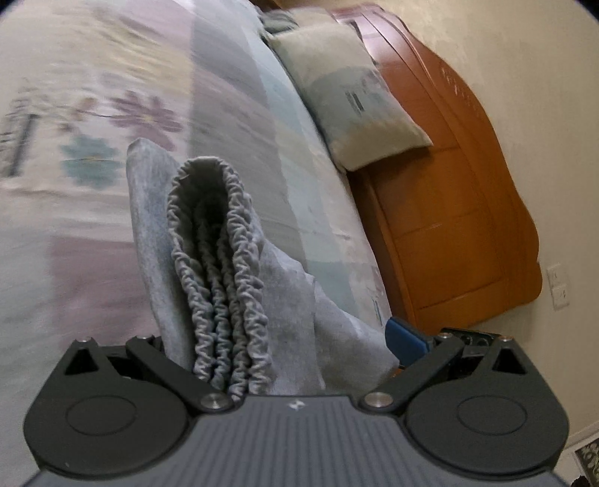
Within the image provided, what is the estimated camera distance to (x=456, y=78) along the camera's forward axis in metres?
0.934

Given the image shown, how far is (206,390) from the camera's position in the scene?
0.216 ft

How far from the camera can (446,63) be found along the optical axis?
95.6cm

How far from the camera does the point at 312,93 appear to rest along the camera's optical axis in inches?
33.28

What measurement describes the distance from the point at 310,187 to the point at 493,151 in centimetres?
80.4

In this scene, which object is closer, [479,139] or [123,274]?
[123,274]

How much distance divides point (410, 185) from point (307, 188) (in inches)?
18.76

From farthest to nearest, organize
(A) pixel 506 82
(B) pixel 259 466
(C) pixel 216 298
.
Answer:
(A) pixel 506 82
(C) pixel 216 298
(B) pixel 259 466

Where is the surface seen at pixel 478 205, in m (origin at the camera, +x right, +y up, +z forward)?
(0.639, 0.173, 0.825)

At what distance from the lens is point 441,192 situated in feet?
2.852

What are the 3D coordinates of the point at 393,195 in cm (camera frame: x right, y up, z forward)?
(33.8, 20.3, 92.2)

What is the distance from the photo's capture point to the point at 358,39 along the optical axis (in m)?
0.862

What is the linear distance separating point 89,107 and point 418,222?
927 millimetres

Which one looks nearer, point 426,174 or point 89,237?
point 89,237

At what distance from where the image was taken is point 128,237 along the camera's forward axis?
219 millimetres

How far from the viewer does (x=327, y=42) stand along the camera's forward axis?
81.7cm

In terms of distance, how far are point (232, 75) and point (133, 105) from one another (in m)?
0.321

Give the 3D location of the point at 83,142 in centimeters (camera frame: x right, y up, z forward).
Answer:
(-21.0, 10.9, 19.9)

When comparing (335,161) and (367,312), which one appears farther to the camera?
(335,161)

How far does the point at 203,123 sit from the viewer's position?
37.4 centimetres

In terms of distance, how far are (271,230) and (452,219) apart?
70.3 cm

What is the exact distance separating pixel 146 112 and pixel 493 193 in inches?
41.33

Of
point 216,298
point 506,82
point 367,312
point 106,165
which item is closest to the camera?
point 216,298
